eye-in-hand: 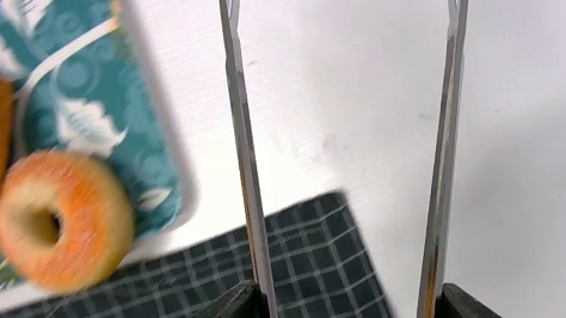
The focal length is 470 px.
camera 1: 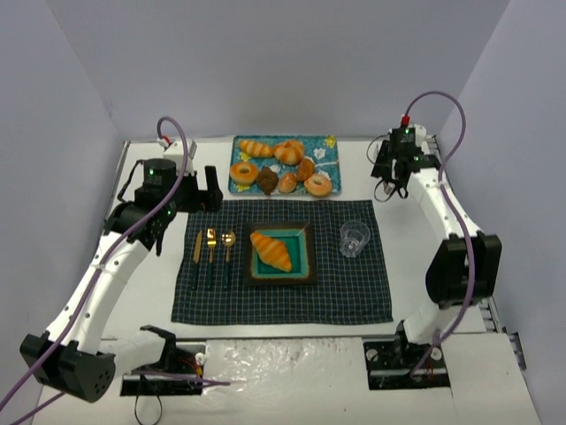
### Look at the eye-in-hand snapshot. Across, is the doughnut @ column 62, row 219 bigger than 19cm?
No.

